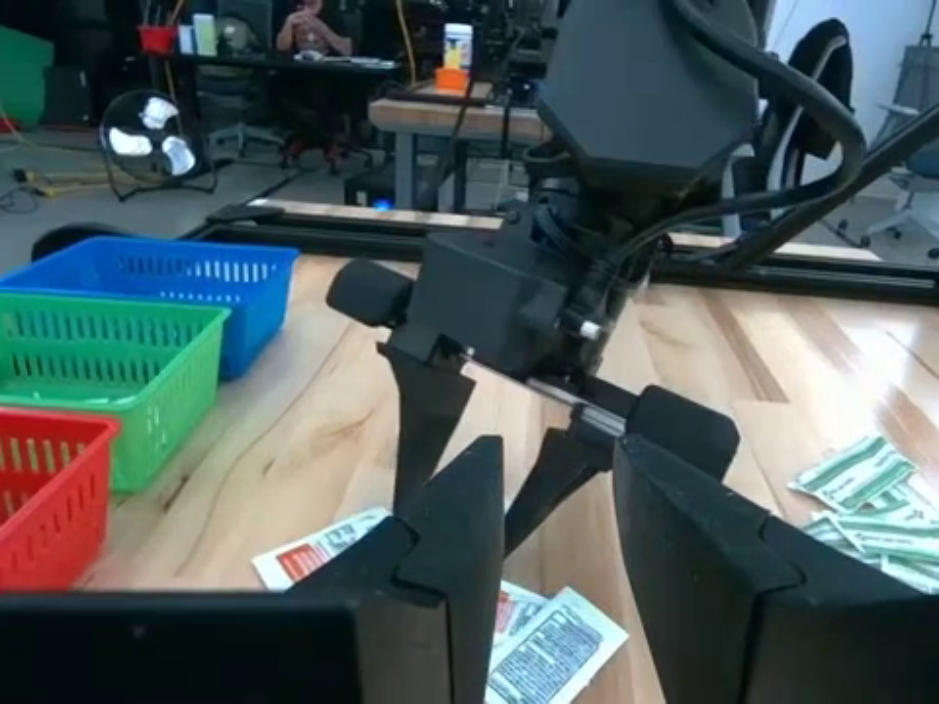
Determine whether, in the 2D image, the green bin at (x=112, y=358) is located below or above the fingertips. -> above
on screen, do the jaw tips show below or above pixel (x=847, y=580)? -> above
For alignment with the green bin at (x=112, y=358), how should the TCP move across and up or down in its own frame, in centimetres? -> 24.3 left and 7.2 down
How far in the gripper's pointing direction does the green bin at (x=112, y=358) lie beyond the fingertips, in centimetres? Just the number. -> 25.1
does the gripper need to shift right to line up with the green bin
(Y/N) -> N
